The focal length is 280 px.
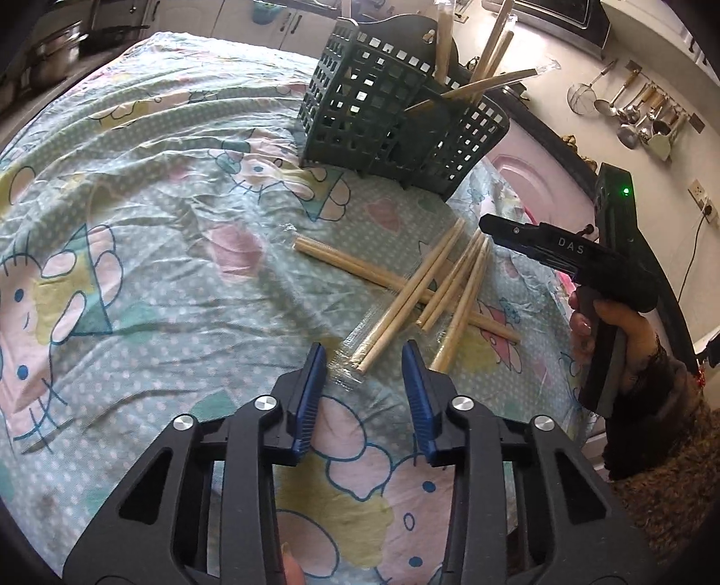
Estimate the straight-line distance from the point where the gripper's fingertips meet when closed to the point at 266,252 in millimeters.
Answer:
72

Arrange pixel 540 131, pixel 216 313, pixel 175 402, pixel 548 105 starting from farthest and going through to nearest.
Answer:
pixel 548 105 > pixel 540 131 > pixel 216 313 > pixel 175 402

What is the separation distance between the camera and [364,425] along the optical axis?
0.11 meters

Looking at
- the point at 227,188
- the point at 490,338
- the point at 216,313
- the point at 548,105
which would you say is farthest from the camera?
the point at 548,105

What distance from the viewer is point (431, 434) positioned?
0.218 feet

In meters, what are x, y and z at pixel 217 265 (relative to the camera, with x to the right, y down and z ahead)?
(-0.068, -0.010, 0.121)

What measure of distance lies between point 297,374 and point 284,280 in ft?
0.18

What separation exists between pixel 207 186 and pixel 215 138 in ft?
0.20

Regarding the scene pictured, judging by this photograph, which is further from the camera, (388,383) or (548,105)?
(548,105)

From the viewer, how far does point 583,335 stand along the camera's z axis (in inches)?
7.19

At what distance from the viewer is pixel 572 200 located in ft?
1.48

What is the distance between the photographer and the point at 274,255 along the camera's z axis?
14.0 cm

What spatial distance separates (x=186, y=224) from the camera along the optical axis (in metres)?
0.12

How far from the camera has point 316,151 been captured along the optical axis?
198 millimetres

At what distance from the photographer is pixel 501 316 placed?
0.690 feet

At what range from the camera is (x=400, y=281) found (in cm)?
17.1

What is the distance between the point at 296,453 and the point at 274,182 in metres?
0.16

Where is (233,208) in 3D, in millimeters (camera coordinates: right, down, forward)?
(-72, -45, 143)

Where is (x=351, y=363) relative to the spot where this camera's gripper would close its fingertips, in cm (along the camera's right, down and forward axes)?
(-0.4, 0.1, -0.5)

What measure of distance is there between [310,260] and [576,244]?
189 mm

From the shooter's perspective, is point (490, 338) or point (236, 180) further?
point (490, 338)

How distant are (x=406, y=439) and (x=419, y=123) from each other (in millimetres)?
225

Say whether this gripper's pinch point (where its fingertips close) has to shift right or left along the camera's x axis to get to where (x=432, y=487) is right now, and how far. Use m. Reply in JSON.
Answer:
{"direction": "right", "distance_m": 0.036}

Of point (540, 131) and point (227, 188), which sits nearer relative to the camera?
point (227, 188)

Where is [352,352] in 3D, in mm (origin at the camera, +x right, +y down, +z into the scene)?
(-3, 31, 130)

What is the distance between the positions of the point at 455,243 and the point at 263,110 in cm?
22.7

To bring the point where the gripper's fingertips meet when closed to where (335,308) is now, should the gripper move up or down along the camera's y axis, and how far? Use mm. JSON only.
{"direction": "up", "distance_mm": 24}
